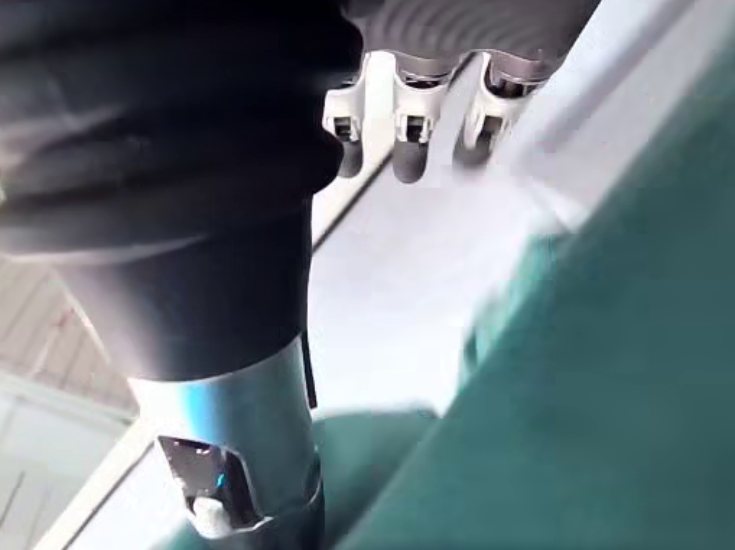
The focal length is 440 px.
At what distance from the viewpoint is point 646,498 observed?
0.08 meters

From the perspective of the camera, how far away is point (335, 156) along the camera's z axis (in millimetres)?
64

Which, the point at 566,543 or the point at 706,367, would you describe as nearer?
the point at 566,543

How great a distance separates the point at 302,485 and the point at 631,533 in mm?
55

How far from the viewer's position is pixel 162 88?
0.05m

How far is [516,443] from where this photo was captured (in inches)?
3.39

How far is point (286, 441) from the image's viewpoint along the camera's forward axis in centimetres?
7.2

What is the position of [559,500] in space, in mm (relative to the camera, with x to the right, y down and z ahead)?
(33, 39, 76)

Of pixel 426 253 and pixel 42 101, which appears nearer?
pixel 42 101

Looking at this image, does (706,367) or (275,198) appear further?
(706,367)

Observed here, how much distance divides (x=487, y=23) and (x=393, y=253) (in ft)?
1.38

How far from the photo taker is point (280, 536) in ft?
0.25

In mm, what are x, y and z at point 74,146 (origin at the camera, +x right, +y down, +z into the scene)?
(-32, -14, 47)

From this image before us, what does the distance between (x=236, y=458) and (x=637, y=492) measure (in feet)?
0.23

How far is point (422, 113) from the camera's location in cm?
13.7

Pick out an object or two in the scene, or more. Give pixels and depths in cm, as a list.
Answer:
- teal garment (660, 345): 10.7 cm

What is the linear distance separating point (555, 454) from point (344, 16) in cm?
8.3

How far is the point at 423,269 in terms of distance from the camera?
0.52 metres
